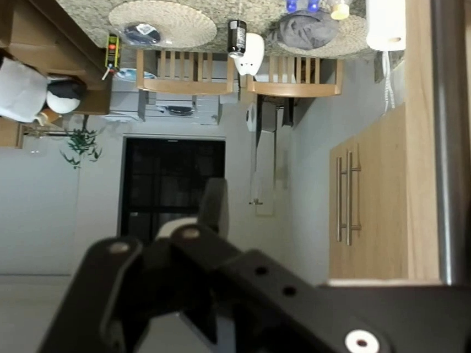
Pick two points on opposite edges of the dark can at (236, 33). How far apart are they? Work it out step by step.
True span ~ 12.9 cm
Opposite edges: (236, 57), (237, 20)
Span in pixels = sqrt((237 - 236)**2 + (57 - 20)**2) = 37 px
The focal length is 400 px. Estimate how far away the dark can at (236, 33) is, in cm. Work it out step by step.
Distance from the camera = focal length * true span / span in pixels = 400 * 12.9 / 37 = 139.5 cm
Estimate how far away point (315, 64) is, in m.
2.02
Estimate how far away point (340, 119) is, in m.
2.35
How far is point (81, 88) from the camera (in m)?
4.02
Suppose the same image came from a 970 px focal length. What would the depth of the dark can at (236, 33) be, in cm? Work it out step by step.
Distance from the camera = focal length * true span / span in pixels = 970 * 12.9 / 37 = 338.2 cm
